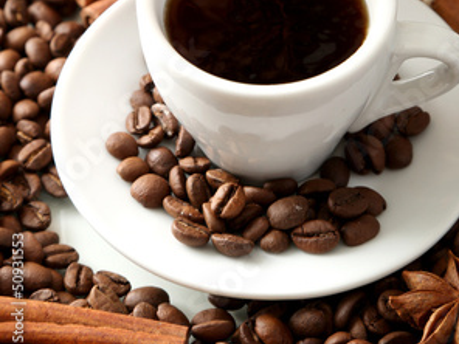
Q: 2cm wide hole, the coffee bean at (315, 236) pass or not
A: Yep
